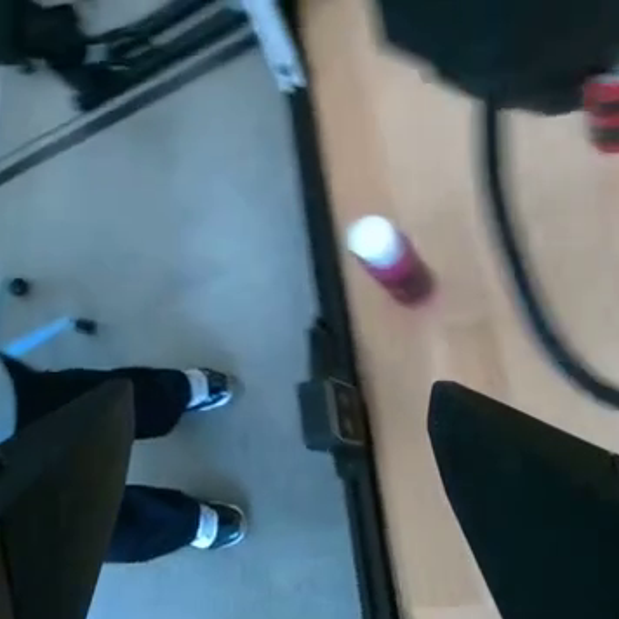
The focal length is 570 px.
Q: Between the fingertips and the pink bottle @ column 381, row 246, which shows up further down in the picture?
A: the fingertips
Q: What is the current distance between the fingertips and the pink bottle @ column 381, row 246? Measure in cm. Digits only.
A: 25.1
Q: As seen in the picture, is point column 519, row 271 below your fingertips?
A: no
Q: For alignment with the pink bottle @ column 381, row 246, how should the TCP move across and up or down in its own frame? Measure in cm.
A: 7.8 to the right, 2.8 down
